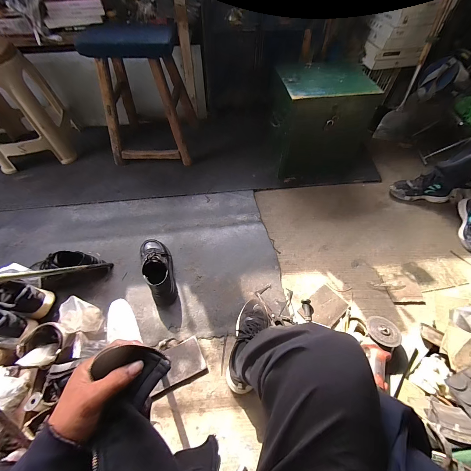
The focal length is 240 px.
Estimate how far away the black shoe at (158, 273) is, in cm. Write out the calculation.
Opposite edges: (152, 239), (164, 307)
Physical size across the view ≈ 22.5 cm
Size in the image = sqrt((164 - 152)^2 + (307 - 239)^2) = 69 px
Distance from the camera = focal length * physical size / size in the image = 240 * 22.5 / 69 = 78.3 cm
